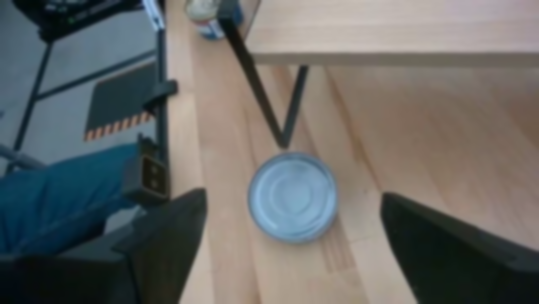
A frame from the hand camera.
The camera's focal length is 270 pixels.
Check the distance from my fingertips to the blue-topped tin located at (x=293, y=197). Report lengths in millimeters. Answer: 145
